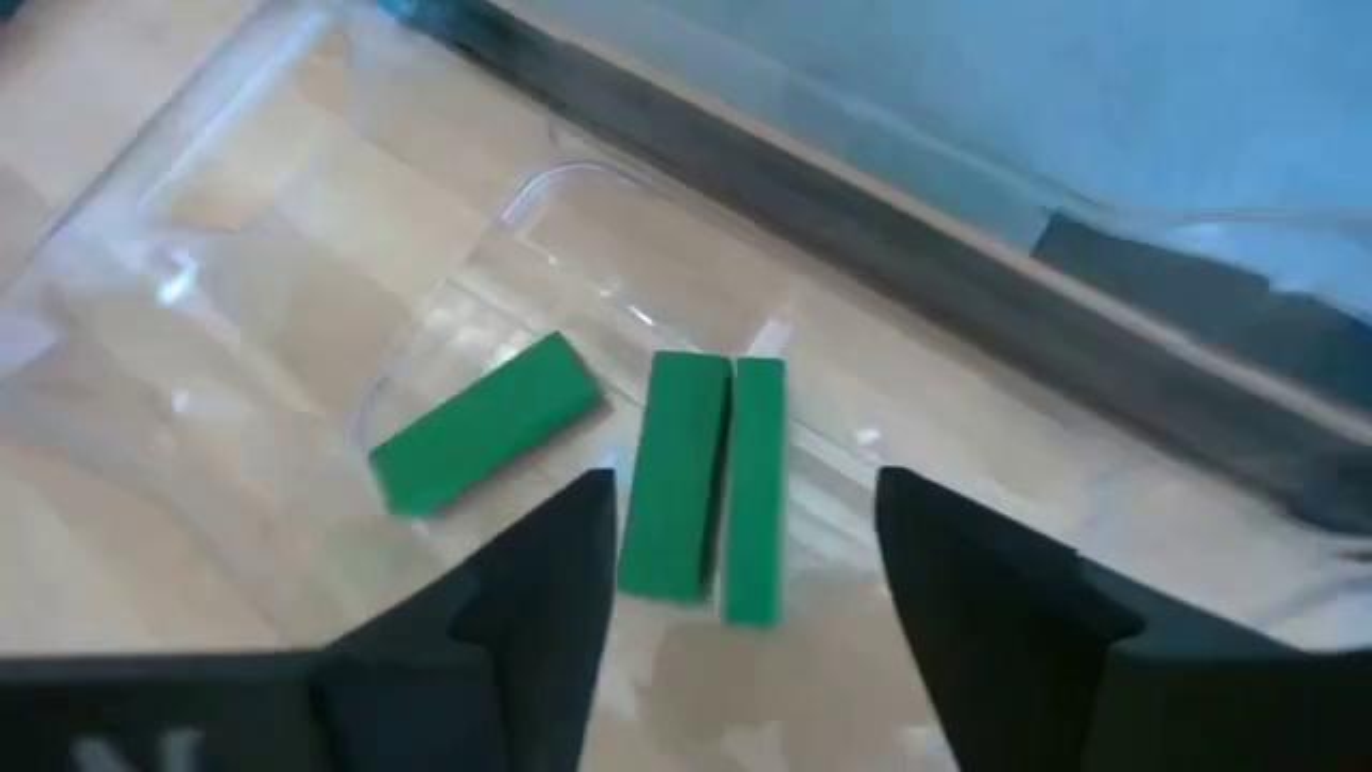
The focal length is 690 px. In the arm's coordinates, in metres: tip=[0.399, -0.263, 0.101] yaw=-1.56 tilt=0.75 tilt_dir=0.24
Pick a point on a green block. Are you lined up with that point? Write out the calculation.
Green block: pixel (537, 393)
Spot straight below the gripper: (789, 562)
Error right in the picture ≈ -0.075 m
Error up in the picture ≈ 0.053 m
Picture right, in the arm's axes = (cos(yaw), sin(yaw)) = (cos(-1.56), sin(-1.56)) = (0.011, -1.000)
Picture up, in the arm's axes = (-sin(yaw), cos(yaw)) = (1.000, 0.011)
Move = error right * picture right + error up * picture up = -0.075 * (0.011, -1.000) + 0.053 * (1.000, 0.011) = (0.052, 0.076) m
Target = tip + move = (0.399, -0.263) + (0.052, 0.076) = (0.451, -0.187) m
Distance to move = sqrt(0.052^2 + 0.076^2) = 0.092 m
Lined up (within 0.02 m)? 0.092 >= 0.02, so no
